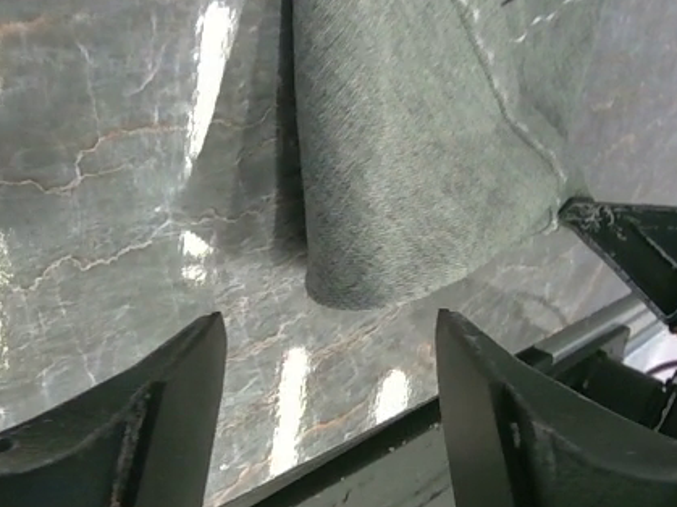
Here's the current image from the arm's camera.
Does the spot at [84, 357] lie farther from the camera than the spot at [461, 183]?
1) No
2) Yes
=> 1
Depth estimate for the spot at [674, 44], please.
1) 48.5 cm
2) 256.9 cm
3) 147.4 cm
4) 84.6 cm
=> 1
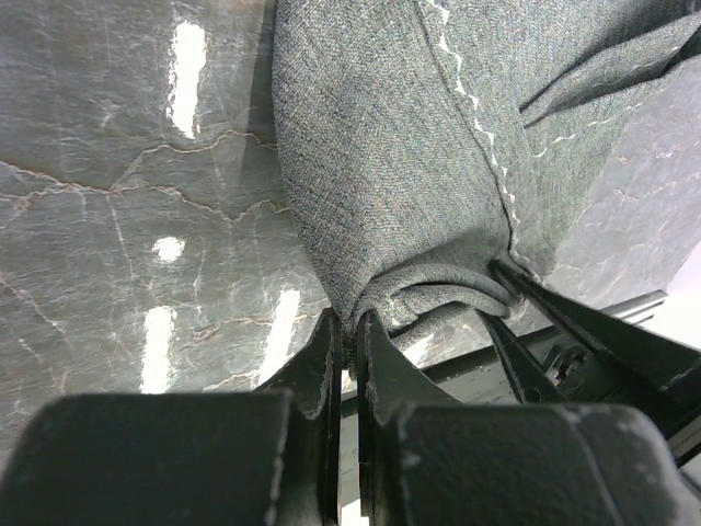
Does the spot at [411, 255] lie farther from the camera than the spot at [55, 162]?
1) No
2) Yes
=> 2
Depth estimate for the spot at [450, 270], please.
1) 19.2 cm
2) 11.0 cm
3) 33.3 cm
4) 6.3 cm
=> 1
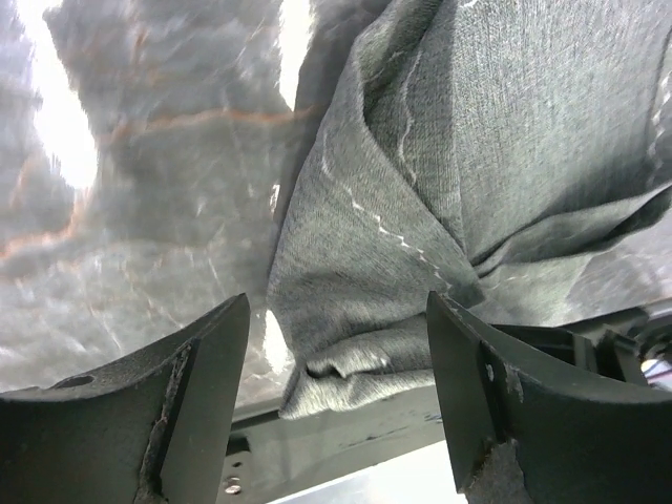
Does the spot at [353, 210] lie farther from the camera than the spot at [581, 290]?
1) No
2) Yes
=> 1
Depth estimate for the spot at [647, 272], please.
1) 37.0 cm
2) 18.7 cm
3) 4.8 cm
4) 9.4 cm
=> 1
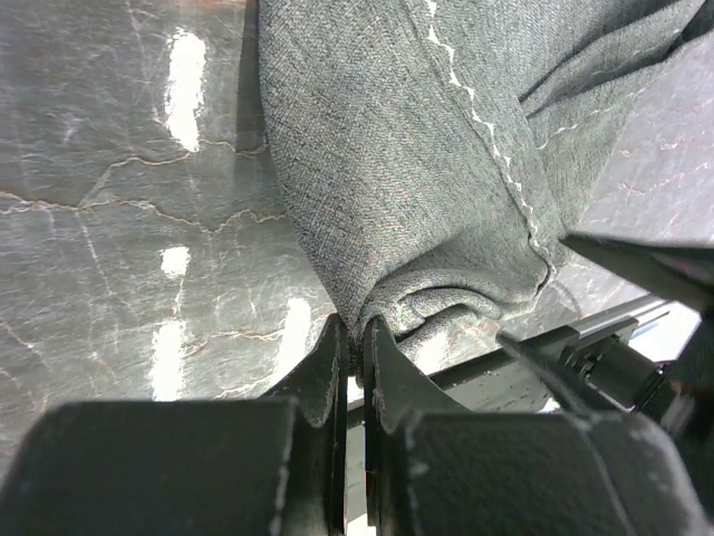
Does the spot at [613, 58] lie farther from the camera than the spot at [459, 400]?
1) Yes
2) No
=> 2
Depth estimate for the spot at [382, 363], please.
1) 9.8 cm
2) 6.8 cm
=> 1
